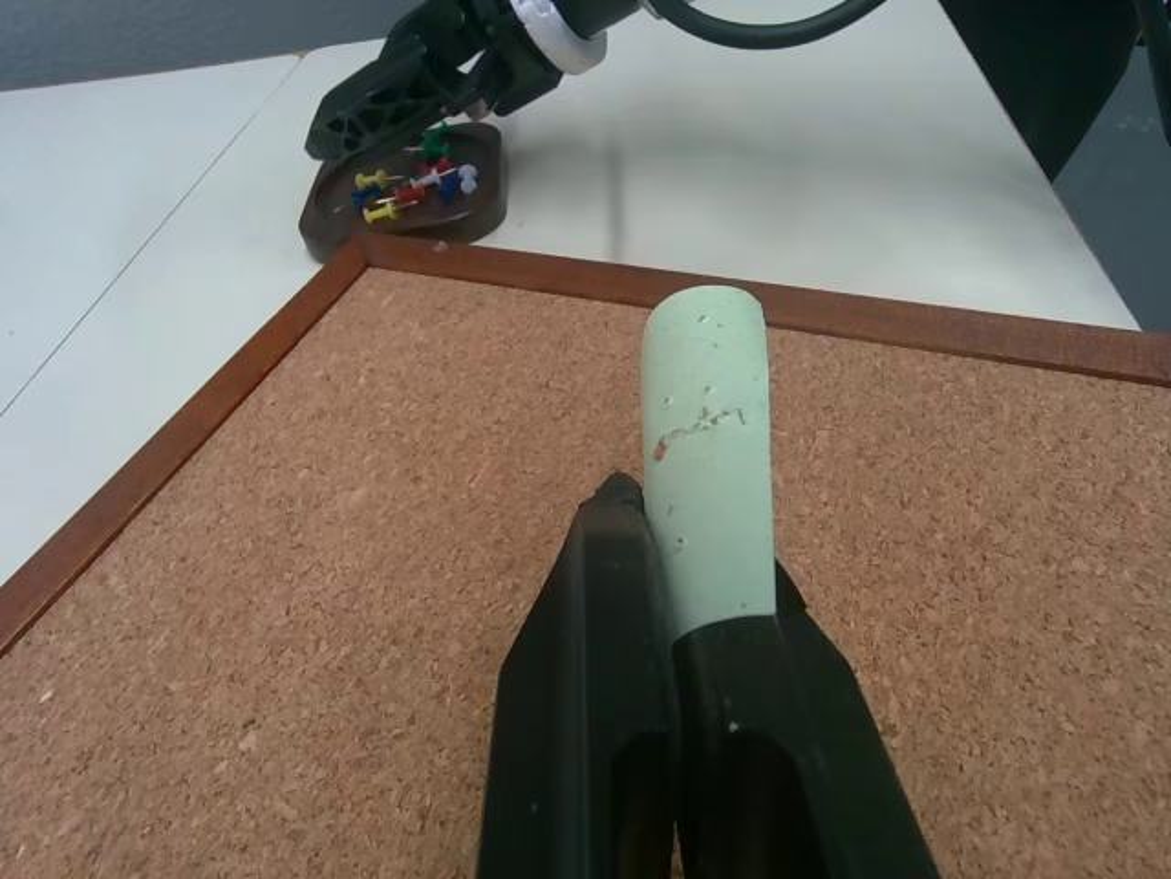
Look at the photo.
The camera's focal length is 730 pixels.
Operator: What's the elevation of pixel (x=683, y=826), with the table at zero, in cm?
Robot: Roughly 8.4 centimetres
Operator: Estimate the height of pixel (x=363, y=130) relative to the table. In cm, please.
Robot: Roughly 4.1 centimetres
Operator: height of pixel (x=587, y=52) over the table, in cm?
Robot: Roughly 5.7 centimetres
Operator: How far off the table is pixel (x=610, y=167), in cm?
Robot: Roughly 0.0 centimetres
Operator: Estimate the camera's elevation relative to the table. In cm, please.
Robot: Roughly 15.2 centimetres
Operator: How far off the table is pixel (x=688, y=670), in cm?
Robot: Roughly 9.2 centimetres
